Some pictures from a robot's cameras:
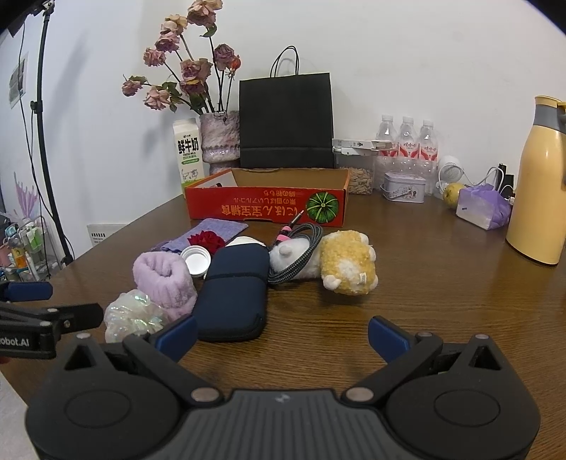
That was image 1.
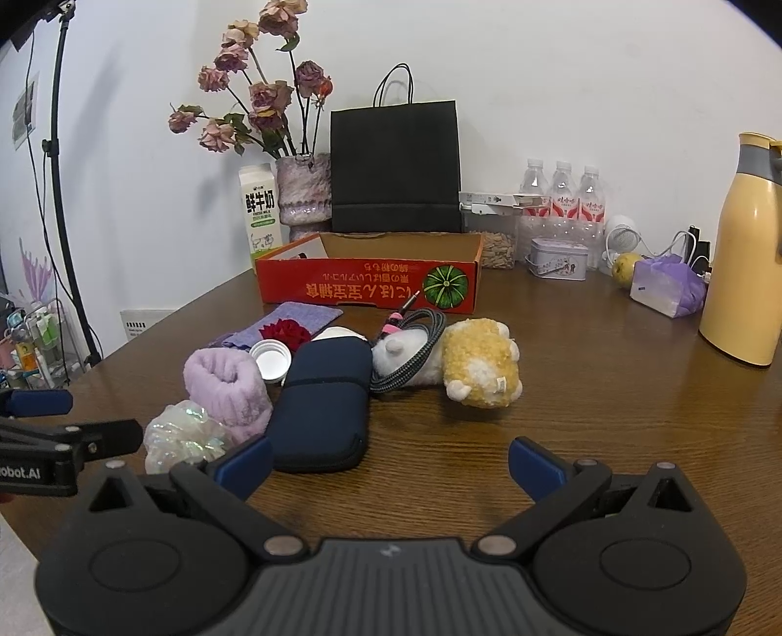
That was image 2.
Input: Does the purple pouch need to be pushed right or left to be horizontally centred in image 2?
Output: Left
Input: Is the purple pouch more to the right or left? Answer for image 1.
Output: Right
